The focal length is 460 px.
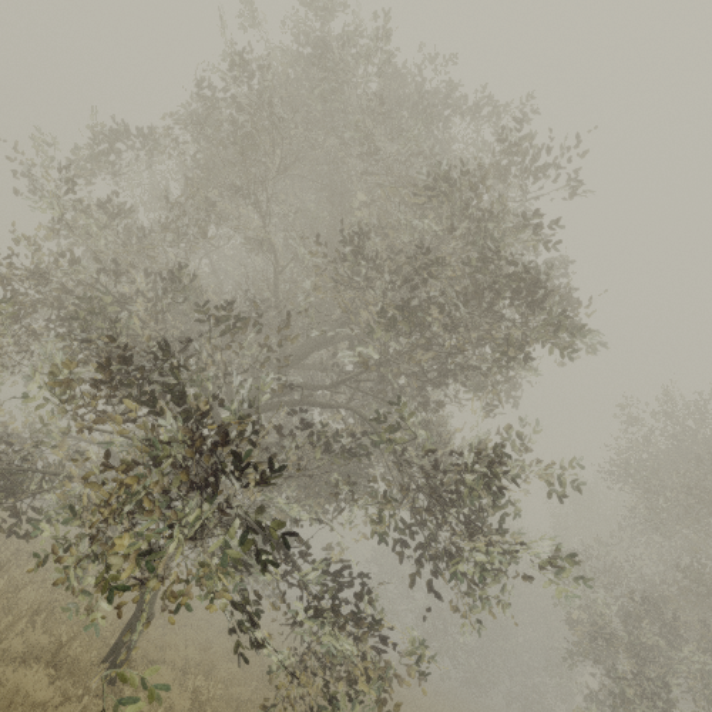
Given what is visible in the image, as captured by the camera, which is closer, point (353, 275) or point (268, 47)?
point (353, 275)

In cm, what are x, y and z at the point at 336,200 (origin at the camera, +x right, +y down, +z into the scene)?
(-55, -446, 1282)

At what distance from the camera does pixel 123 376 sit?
7.58 metres

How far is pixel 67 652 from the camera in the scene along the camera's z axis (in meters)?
7.73

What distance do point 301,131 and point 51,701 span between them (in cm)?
1099

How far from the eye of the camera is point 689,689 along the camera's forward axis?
43.1 ft

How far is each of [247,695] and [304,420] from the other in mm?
8021

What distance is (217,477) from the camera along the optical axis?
5017 mm

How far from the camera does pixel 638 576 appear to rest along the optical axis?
17.7 m

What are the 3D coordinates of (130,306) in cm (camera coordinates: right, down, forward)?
(-479, -107, 963)

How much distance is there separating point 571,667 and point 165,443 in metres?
19.1

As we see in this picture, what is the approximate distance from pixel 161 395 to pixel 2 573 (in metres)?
7.10

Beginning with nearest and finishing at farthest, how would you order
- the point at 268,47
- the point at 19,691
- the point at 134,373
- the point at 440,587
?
the point at 134,373
the point at 19,691
the point at 268,47
the point at 440,587

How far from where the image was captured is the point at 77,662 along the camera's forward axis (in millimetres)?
7816

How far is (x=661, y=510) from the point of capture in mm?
15264

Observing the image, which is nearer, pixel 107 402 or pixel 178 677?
pixel 107 402

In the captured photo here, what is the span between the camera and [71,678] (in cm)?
761

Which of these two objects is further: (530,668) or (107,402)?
(530,668)

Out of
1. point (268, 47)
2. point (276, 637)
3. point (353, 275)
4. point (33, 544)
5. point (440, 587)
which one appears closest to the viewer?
point (353, 275)

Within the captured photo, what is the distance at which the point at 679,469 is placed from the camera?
17.2 m

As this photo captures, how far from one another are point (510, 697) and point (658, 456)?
28.9 meters

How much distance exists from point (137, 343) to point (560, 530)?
33.4 metres
